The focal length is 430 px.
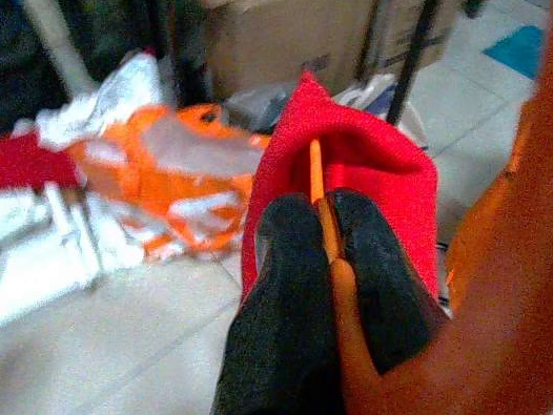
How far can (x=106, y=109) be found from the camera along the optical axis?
100.6cm

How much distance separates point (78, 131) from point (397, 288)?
1.041 m

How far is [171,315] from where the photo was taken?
85.5 centimetres

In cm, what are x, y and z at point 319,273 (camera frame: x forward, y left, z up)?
(6.7, -0.7, -1.0)

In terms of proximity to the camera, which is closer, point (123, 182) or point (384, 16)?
point (123, 182)

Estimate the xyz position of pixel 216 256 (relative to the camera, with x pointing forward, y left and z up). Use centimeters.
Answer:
(92.9, 13.1, -10.6)

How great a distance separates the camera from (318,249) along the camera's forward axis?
0.237 feet

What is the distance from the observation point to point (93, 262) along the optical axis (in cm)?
86.3

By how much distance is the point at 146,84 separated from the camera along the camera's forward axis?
1000 millimetres

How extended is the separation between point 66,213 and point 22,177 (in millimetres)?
142

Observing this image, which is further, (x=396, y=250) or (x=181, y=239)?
(x=181, y=239)

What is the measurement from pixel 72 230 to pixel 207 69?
0.433 m

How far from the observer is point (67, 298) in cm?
86.5

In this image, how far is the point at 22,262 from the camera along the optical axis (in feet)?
2.902

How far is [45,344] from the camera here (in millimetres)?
820

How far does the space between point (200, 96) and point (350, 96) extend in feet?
1.346

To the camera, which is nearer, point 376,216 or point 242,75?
point 376,216

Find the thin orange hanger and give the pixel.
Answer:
[322, 209]
